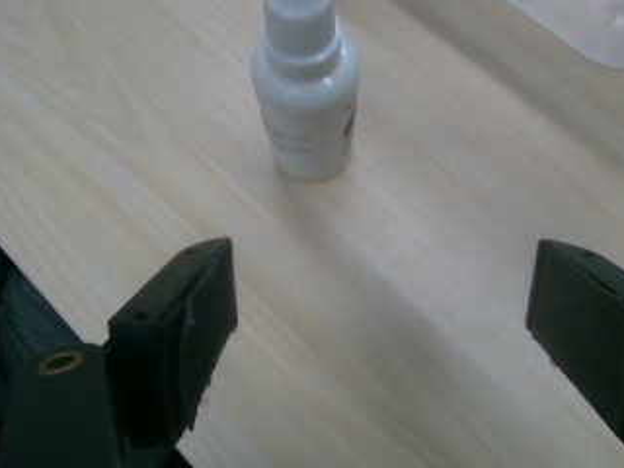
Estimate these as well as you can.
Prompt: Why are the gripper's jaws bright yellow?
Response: They are not yellow; they are black.

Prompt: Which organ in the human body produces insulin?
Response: The pancreas.

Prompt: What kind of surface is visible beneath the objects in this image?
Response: The surface is a light-coloured tabletop with a wood-grain pattern.

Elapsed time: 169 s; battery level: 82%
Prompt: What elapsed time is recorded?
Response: 169 s

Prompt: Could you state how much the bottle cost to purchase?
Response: The price of the bottle cannot be determined from the photo.

Prompt: The spot at (129, 36) or the spot at (406, 254): which one is nearer the camera?
Response: spot at (406, 254)

Prompt: From the viewpoint of this shot, is the ribbed cap @ (299, 28) under 20 cm away? Write 1 for yes and 0 for no.
Response: 1

Prompt: The spot at (558, 158) is how far from the camera in cm?
Response: 15.9

Prompt: How far does the spot at (242, 424) lie from the point of view of this shot in cm?
Response: 13.9

